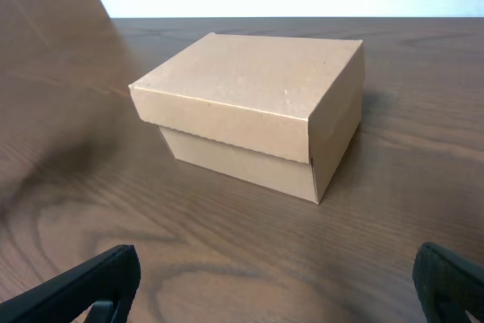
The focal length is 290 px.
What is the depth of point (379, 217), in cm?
25.3
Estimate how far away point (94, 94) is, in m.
0.539
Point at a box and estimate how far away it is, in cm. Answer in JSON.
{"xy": [252, 100], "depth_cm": 23.0}
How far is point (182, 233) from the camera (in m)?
0.280
